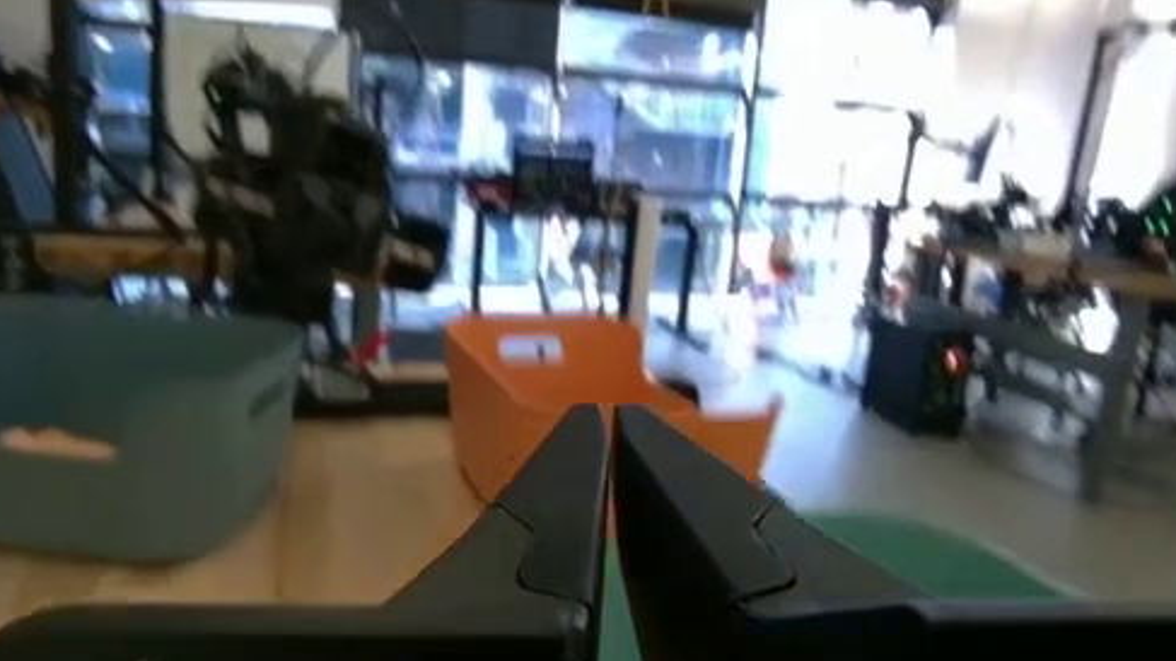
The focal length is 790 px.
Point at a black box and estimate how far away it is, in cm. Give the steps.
Position in the image: (921, 353)
Edge pixels: (867, 370), (968, 382)
Size in pixels = √((968 − 867)² + (382 − 370)²) = 102 px
Actual size ≈ 46.2 cm
Depth = focal length × actual size / size in pixels = 790 × 46.2 / 102 = 357.8 cm
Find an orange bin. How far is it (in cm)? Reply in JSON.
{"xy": [534, 365], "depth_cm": 71.5}
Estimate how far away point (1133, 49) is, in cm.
394.5
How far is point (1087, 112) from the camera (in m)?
4.119
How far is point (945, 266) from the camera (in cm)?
403.0
